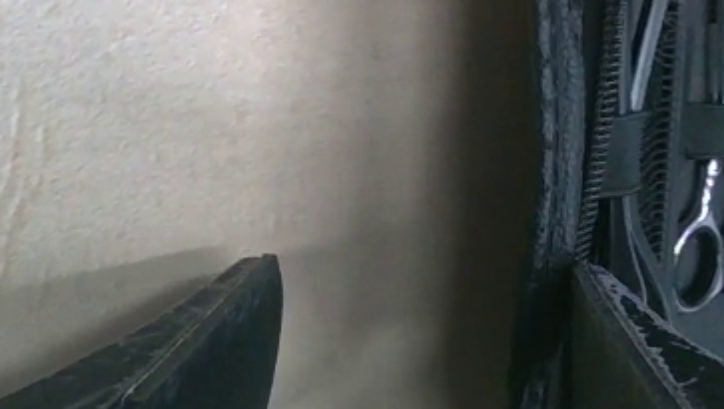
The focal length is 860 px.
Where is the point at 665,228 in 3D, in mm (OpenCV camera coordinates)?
(82, 7, 225)

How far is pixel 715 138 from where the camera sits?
0.230 meters

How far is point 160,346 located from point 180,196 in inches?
2.02

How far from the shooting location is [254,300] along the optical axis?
129 millimetres

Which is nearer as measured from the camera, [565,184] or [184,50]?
[184,50]

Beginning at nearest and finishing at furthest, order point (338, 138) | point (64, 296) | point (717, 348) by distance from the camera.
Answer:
point (64, 296)
point (338, 138)
point (717, 348)

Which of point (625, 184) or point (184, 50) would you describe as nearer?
point (184, 50)

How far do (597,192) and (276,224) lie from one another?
75 mm

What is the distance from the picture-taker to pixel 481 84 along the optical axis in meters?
0.188

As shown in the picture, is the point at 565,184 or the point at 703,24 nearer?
the point at 565,184

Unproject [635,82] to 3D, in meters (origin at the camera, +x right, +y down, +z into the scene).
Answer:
(0.066, -0.029, 0.199)

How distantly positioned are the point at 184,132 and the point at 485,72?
71mm

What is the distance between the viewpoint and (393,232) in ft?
0.598

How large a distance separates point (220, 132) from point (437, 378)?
0.080 metres

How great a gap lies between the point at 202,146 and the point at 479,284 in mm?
78

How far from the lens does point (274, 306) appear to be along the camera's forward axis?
5.68 inches

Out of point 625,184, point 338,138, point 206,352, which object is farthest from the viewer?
point 625,184

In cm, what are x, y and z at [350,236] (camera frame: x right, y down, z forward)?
(-0.2, 0.6, 17.6)

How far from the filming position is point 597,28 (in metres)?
0.181

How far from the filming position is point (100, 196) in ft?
0.476

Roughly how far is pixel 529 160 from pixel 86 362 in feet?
0.415

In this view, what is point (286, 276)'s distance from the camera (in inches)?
6.66

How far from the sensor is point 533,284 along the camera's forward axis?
17.4 centimetres
